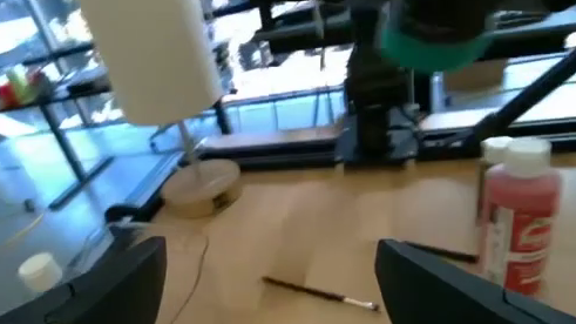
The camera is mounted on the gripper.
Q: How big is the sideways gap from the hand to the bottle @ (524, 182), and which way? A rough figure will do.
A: Just about 21 cm right.
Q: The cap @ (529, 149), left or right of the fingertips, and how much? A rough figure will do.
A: 21 cm right, approximately.
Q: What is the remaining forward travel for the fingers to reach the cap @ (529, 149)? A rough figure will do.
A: I'd say 18 cm.
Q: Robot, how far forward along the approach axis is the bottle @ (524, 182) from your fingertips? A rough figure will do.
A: Around 18 cm forward.
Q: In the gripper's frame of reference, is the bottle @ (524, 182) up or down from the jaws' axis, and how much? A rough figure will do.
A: Shift 4 cm down.
